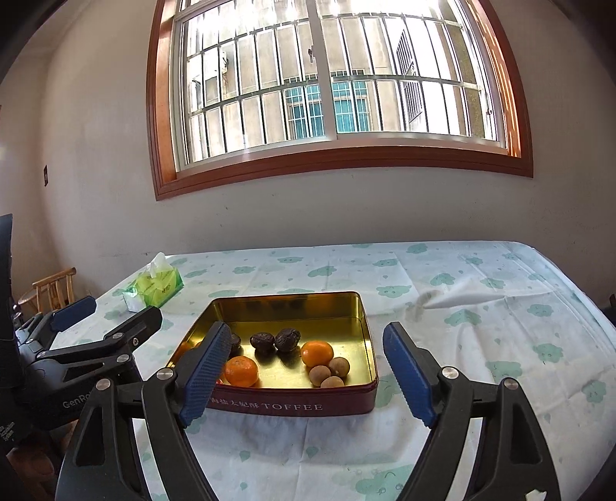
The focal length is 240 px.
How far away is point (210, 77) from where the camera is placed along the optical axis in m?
0.823

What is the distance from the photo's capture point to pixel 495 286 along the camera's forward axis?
1.203 ft

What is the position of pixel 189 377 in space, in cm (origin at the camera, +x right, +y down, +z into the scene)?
(-4.2, 4.2, 7.1)

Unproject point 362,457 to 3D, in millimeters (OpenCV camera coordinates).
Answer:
(51, 177, 157)

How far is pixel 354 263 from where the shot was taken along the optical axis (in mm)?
560

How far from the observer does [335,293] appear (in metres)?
0.349

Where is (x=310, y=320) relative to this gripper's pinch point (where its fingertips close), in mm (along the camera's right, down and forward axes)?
(5, 56, 240)

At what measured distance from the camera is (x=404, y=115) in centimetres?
76.3

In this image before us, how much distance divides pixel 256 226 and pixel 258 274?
0.315 meters

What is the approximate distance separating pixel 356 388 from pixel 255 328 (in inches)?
8.51

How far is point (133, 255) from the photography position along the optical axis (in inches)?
40.70

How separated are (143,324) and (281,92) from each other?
103.3cm

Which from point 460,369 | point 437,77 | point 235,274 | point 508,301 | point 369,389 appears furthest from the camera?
point 437,77

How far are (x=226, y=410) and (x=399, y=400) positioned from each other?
191mm

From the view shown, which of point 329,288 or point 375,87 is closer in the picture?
point 329,288

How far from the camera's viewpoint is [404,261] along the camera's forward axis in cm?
53.4

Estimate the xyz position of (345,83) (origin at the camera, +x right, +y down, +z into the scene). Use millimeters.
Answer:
(158, -723, 755)

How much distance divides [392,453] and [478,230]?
0.778 meters

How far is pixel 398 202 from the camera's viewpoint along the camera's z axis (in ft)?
2.287

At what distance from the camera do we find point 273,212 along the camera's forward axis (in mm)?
798

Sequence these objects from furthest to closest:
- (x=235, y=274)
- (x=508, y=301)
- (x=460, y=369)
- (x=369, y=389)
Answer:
1. (x=235, y=274)
2. (x=508, y=301)
3. (x=460, y=369)
4. (x=369, y=389)

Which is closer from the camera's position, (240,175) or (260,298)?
(260,298)

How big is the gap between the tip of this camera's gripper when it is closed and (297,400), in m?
0.117

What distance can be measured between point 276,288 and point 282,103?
808 millimetres

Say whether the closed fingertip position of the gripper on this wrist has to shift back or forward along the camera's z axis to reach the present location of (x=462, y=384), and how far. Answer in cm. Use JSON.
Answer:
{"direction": "back", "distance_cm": 6.6}

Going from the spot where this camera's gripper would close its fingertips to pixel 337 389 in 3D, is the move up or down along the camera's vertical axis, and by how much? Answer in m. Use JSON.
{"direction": "down", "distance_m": 0.077}

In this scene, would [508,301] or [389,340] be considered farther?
[508,301]
